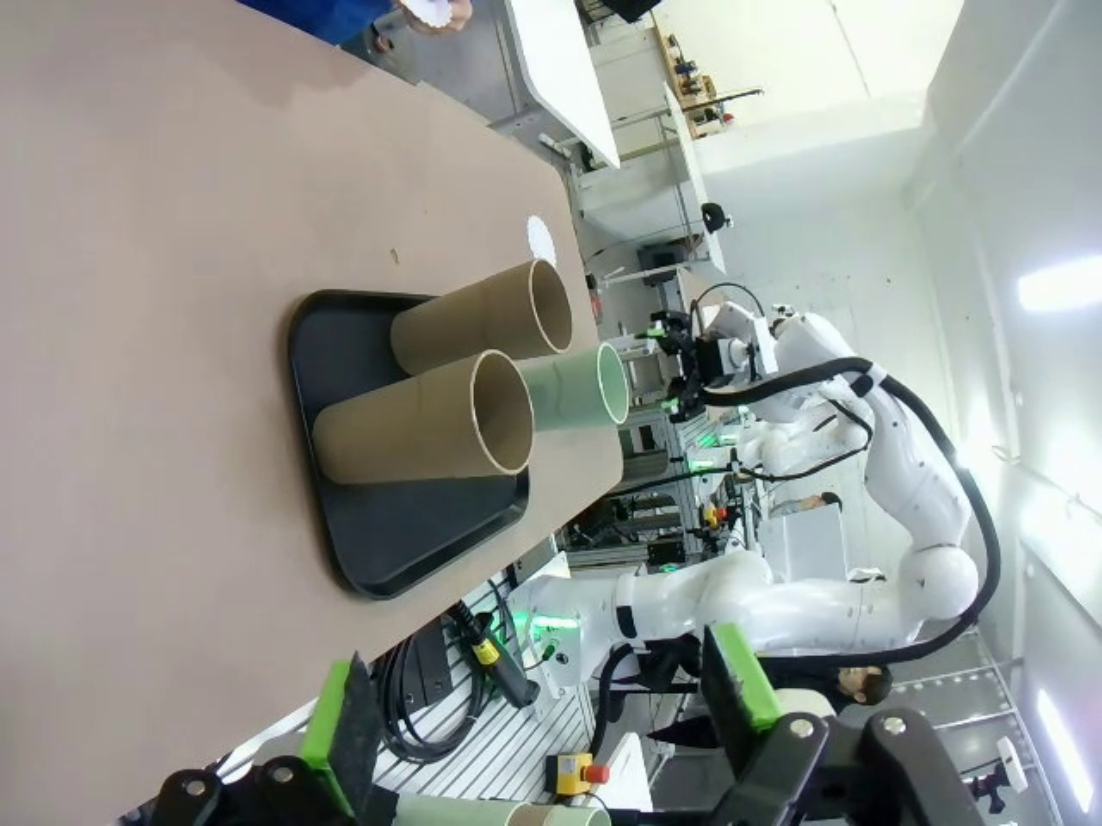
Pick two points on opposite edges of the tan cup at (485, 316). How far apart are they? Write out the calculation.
Actual size ~ 16.6 cm
Opposite edges: (391, 332), (569, 302)
Size in pixels = sqrt((569 - 391)**2 + (332 - 302)**2) = 181 px
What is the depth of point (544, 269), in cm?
54.3
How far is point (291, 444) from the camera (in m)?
0.433
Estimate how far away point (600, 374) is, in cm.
62.1
